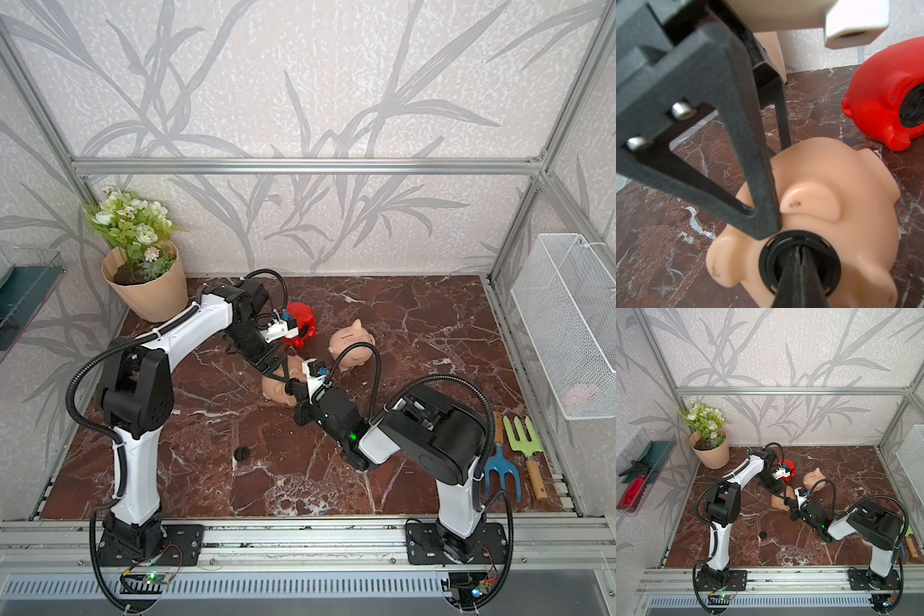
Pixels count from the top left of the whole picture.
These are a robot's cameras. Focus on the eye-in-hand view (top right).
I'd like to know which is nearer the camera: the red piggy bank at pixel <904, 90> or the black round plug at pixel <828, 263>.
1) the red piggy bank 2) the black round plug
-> 2
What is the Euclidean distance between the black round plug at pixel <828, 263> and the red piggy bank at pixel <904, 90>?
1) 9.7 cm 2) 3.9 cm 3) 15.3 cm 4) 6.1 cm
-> 3
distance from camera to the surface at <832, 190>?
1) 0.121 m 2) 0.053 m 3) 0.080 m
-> 3
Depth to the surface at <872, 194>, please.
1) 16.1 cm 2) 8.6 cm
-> 2
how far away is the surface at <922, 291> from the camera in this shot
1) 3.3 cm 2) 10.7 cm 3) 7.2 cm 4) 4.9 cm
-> 2
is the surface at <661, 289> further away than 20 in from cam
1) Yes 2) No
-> 2
